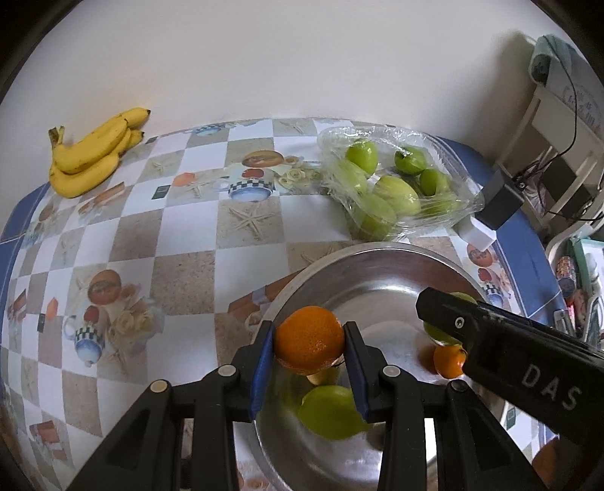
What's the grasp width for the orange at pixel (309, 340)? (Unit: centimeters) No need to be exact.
Approximately 3 cm.
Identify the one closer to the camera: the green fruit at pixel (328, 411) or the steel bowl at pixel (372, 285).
The green fruit.
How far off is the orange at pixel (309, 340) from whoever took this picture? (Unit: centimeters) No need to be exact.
Approximately 10 cm.
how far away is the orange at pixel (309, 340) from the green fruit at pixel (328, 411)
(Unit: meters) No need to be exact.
Approximately 0.06 m.
